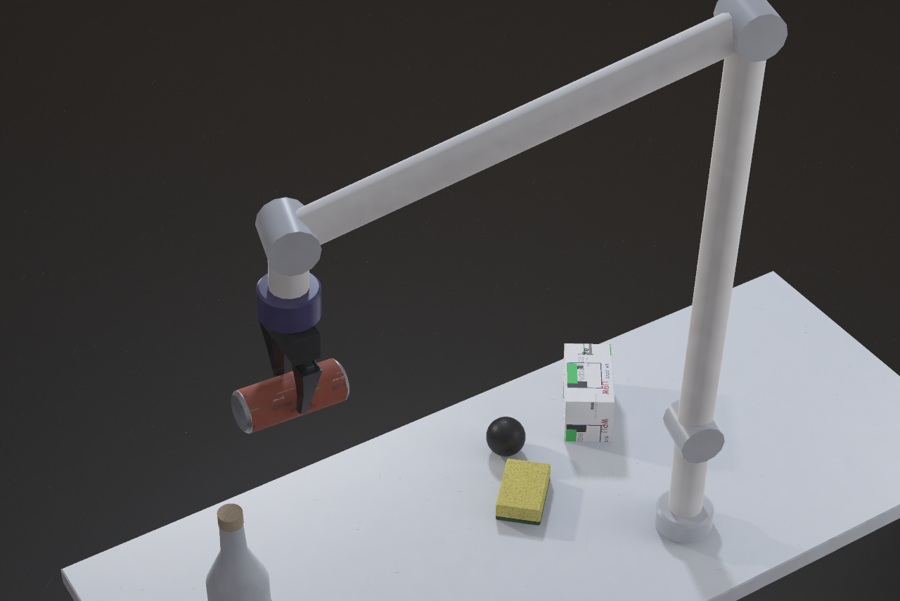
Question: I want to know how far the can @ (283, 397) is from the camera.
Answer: About 216 centimeters

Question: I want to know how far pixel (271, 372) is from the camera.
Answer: About 391 centimeters

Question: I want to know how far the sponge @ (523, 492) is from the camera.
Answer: About 256 centimeters

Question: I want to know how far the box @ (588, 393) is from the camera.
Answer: About 264 centimeters

